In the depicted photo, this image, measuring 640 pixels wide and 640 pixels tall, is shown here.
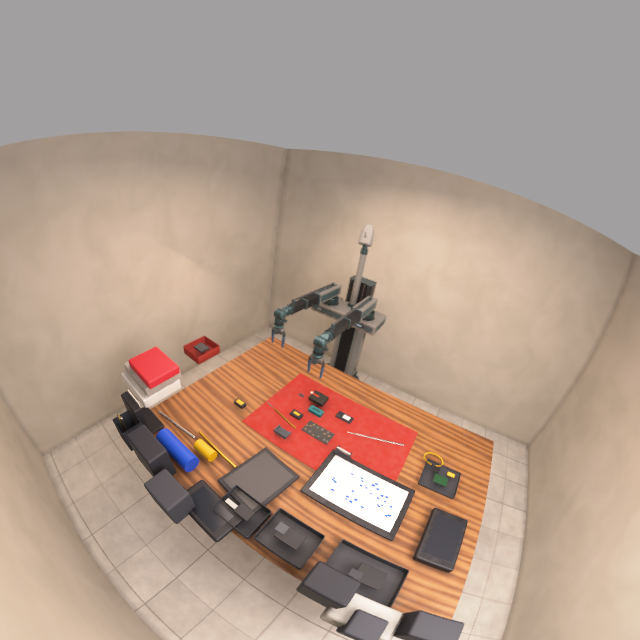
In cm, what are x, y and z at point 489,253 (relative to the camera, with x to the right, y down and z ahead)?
(152.0, -59.6, 214.4)

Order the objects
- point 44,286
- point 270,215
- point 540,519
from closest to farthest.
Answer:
1. point 44,286
2. point 540,519
3. point 270,215

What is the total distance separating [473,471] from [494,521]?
1.017 m

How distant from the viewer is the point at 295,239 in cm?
320.3

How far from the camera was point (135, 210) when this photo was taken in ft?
5.588

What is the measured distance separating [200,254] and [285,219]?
1.173m

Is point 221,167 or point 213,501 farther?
point 221,167

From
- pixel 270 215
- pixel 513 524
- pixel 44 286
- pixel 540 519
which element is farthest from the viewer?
pixel 270 215

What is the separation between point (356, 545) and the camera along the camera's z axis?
98.6 cm

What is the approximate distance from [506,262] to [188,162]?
2.889 meters

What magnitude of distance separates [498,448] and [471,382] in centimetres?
85.2

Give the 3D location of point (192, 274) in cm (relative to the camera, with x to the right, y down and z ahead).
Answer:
(-122.1, -43.6, 246.7)

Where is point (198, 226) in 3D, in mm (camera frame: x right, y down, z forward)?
(-1114, -858, 2304)

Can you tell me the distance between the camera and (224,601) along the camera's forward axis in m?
1.023

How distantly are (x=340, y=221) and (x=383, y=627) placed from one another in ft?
10.280

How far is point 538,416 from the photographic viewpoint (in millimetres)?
2281

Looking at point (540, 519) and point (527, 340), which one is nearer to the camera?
point (540, 519)

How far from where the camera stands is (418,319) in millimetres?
2745

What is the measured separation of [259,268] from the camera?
10.851ft

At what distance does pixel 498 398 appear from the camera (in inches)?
98.62

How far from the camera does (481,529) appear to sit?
1601 mm

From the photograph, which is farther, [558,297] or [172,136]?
[558,297]

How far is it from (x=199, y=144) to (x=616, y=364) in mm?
3953
